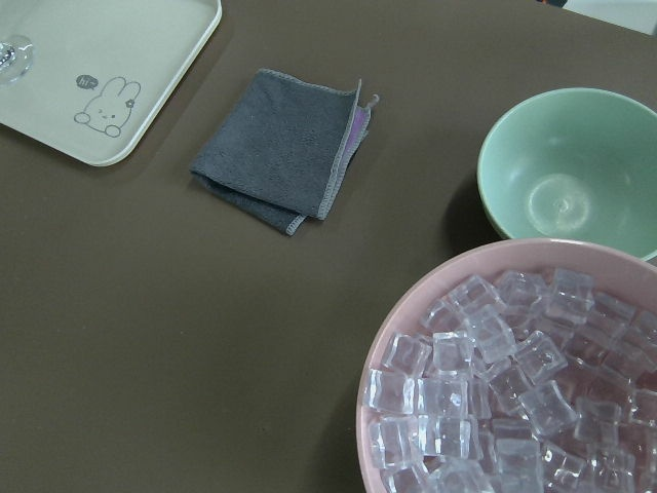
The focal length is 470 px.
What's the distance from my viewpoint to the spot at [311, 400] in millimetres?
348 mm.
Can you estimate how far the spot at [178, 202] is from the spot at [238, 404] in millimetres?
184 mm.
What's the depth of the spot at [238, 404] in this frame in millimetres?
355 mm.
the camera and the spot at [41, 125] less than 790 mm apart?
Yes.
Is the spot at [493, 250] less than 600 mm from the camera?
Yes.
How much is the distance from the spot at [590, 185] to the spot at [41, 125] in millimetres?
509 mm.
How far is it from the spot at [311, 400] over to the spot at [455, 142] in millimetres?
238 mm.
